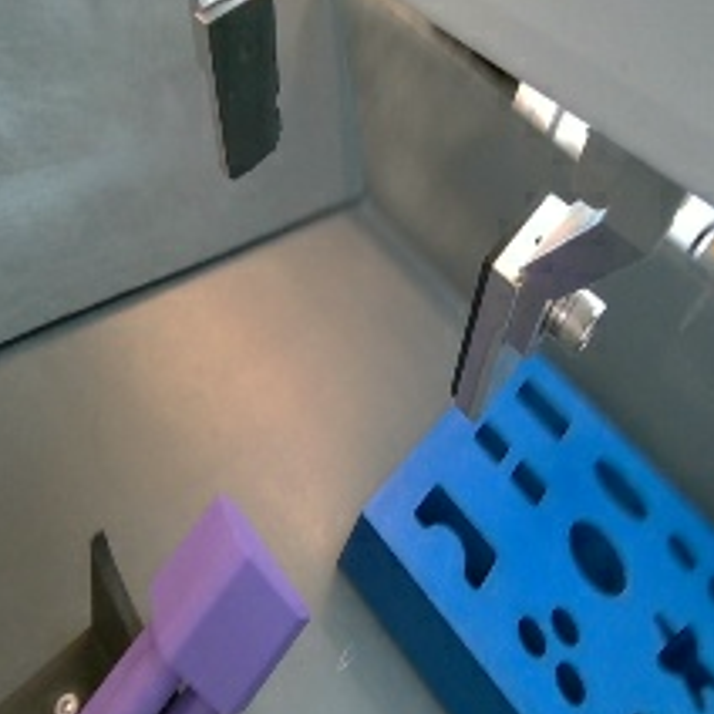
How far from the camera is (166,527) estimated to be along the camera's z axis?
1.055 ft

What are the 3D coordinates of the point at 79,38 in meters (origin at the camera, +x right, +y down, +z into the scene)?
(-0.211, -0.182, 0.384)

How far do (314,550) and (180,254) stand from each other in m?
0.222

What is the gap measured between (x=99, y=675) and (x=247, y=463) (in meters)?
0.138

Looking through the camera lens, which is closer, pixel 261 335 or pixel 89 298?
pixel 89 298

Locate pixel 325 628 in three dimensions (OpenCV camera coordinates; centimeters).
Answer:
(-2.0, 12.6, 32.4)

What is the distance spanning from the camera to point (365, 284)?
20.72 inches

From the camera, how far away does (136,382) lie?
0.370 metres

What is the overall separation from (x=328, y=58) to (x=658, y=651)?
1.642ft

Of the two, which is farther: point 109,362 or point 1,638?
point 109,362

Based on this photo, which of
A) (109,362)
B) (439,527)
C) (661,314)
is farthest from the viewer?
(661,314)

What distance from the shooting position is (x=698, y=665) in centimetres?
34.9

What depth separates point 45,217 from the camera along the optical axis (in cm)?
36.2

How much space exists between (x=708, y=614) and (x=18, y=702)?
0.423 meters

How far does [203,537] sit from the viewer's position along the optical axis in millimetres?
205

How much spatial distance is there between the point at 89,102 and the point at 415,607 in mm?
359

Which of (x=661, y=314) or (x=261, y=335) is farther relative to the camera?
(x=661, y=314)

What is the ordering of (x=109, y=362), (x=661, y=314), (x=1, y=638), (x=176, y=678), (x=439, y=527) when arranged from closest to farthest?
(x=176, y=678) → (x=1, y=638) → (x=439, y=527) → (x=109, y=362) → (x=661, y=314)

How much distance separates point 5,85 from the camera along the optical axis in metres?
0.346

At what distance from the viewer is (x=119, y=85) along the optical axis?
40.5cm

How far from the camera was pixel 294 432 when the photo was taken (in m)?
0.396

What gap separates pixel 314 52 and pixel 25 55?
0.952 ft

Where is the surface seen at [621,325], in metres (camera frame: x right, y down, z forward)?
(0.240, -0.022, 0.490)
